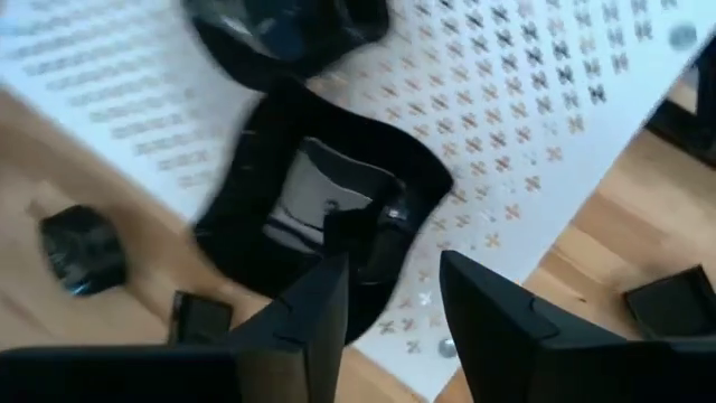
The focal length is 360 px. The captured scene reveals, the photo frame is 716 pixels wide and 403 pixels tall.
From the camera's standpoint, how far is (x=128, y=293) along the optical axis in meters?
0.37

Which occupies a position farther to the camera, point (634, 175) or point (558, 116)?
point (634, 175)

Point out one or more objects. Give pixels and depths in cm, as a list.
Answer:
- plate (324, 224): 17.4 cm

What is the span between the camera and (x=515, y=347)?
6.3 cm

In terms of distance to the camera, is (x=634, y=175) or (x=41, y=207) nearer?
(x=634, y=175)

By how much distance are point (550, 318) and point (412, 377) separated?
135 millimetres

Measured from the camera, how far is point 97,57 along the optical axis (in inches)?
7.72

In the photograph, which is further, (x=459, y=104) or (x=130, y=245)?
(x=130, y=245)

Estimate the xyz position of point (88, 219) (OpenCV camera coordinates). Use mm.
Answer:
(-281, 18, 363)

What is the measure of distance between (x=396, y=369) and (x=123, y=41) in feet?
0.74

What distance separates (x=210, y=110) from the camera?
7.37 inches

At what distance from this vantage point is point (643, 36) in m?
0.15

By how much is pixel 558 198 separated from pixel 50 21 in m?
0.28

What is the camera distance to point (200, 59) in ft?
0.61

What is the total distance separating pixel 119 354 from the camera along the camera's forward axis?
3.4 cm

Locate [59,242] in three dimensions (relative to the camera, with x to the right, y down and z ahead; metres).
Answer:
(-0.307, 0.040, 0.358)

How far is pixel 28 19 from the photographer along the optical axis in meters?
0.20

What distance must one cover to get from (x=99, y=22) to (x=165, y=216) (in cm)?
20.8
